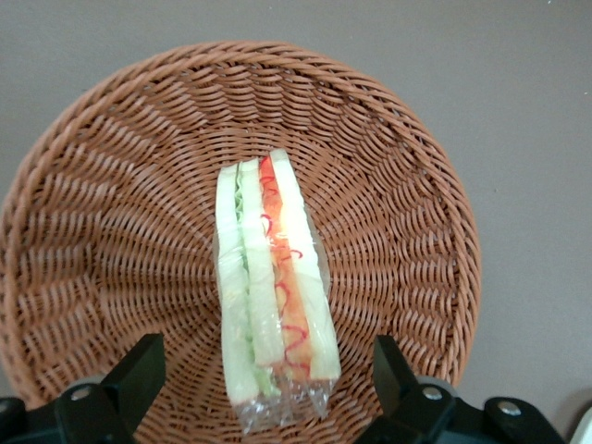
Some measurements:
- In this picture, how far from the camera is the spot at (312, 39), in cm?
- 27.2 centimetres
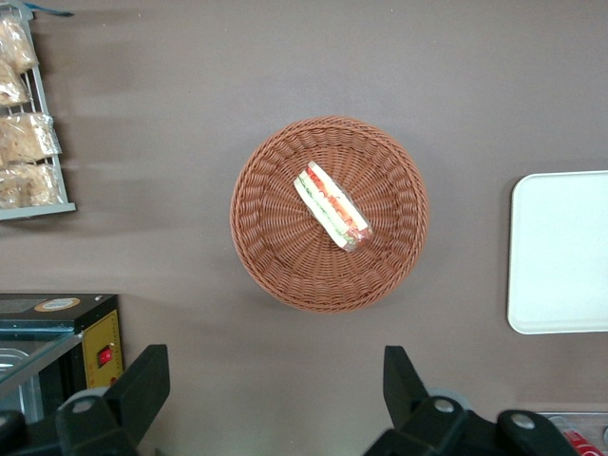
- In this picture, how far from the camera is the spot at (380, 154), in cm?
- 54.5 centimetres
